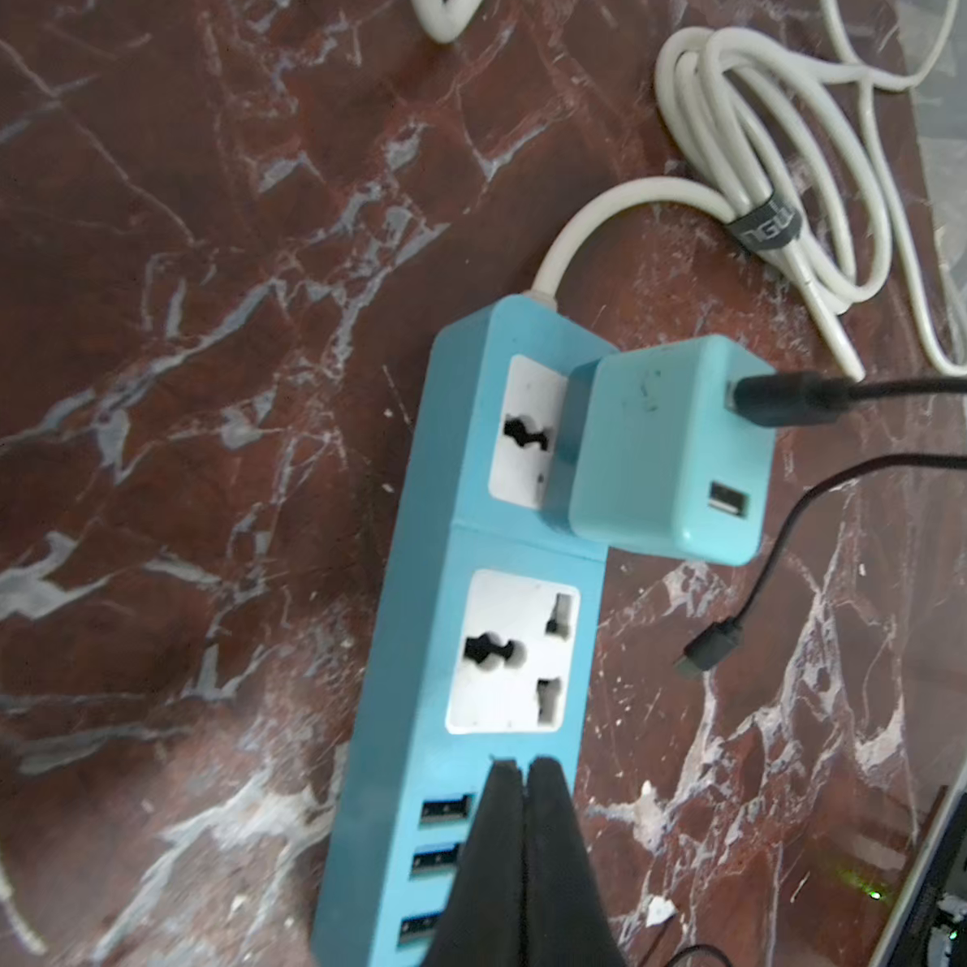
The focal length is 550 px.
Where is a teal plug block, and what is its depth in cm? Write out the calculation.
Pixel: (662, 468)
Edge pixels: (648, 553), (682, 342)
Apparent span = √((682 - 648)² + (553 - 342)²) = 214 px
Actual span ≈ 3.9 cm
Depth = focal length × actual span / apparent span = 550 × 3.9 / 214 = 10.0 cm
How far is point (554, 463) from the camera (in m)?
0.138
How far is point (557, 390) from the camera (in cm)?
14.0
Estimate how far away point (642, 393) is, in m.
0.111
